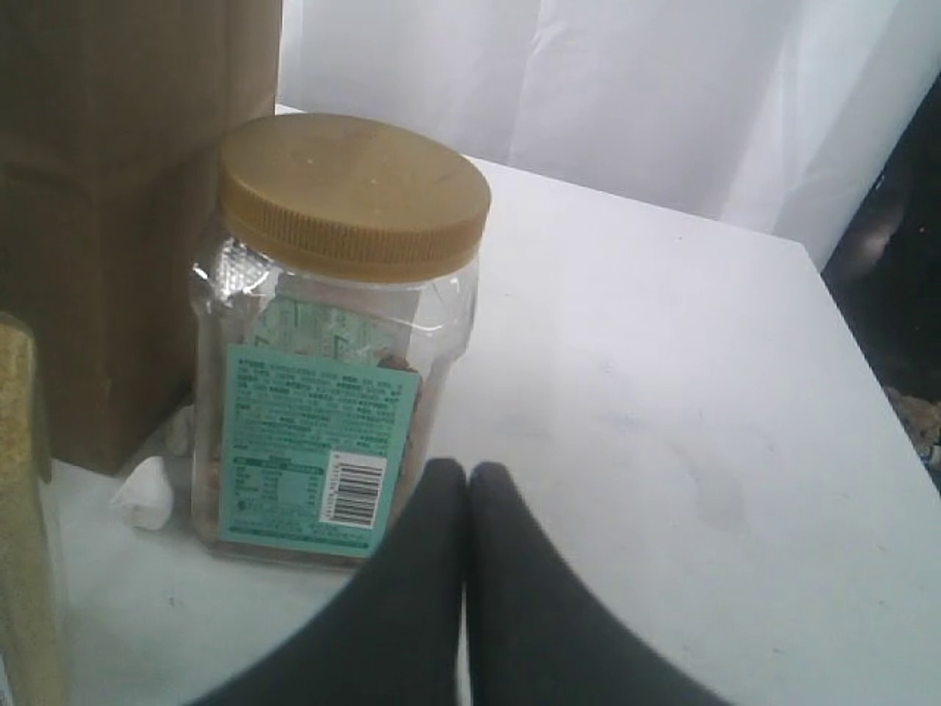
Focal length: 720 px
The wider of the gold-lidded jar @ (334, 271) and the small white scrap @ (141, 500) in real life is the gold-lidded jar.
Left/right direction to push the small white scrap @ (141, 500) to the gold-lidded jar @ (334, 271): right.
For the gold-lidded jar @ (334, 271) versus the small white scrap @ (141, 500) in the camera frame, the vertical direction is up.
